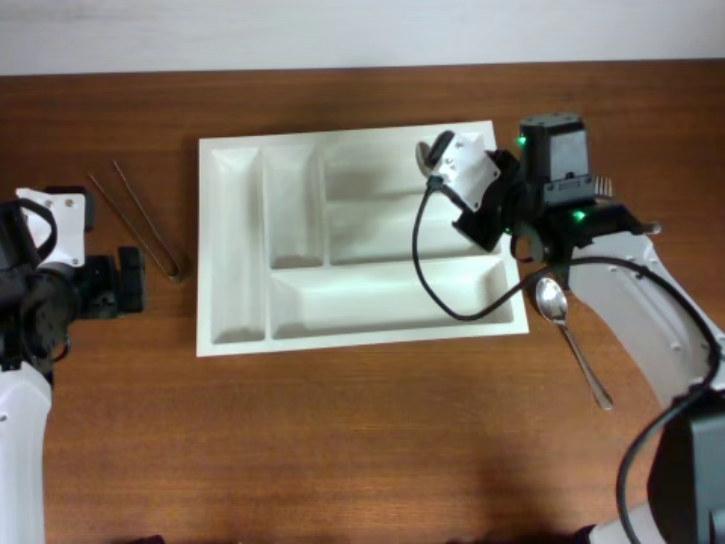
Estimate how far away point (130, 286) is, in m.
0.696
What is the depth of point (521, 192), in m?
0.719
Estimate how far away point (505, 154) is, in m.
0.760
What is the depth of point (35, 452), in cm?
48.2
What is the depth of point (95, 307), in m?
0.680
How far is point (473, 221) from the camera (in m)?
0.761
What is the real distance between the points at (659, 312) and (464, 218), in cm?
27.6
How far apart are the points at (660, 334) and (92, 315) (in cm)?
51.3
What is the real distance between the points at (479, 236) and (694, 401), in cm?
35.8
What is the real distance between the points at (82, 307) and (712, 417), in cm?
53.7
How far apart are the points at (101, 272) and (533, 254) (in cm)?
41.5
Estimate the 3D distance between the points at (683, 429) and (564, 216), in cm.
23.4
